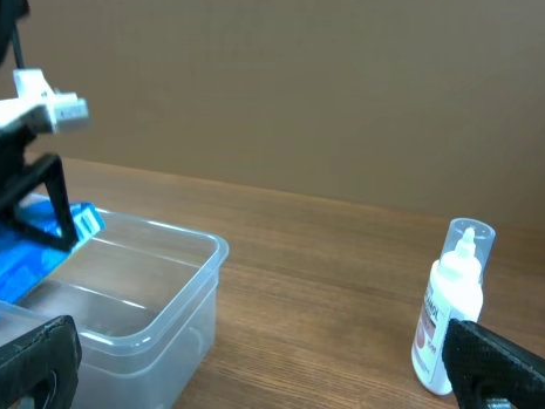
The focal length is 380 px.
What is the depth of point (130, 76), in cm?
66.2
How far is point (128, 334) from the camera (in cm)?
34.4
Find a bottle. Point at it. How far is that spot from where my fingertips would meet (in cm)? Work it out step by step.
Where the fingertips would meet: at (271, 336), depth ≈ 9.5 cm
Bottle: at (454, 298), depth ≈ 26.6 cm
Forward = object depth - fingertip depth = 26.6 - 9.5 = 17.1 cm
Right of the fingertips ≈ 12.8 cm
Down from the fingertips ≈ 3.7 cm
Distance = √(forward² + right² + down²) = √(17.1² + 12.8² + 3.7²) = 21.7 cm
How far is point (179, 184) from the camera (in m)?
0.667
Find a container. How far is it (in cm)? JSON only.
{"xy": [133, 286], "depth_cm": 37.4}
